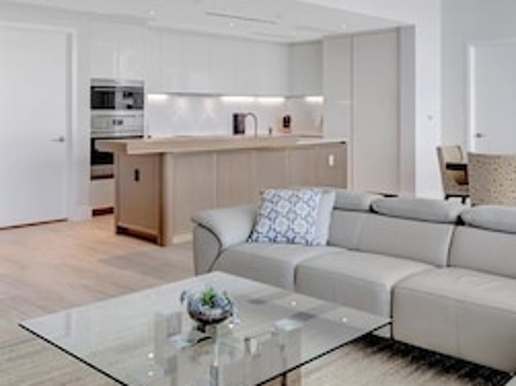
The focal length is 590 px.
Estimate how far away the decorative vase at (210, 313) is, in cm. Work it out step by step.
Endpoints: (182, 307), (235, 307)
Physical size ~ 20.7 cm
Apparent size = 235 - 182 = 53 px
Depth = focal length * physical size / apparent size = 590 * 20.7 / 53 = 230.4 cm
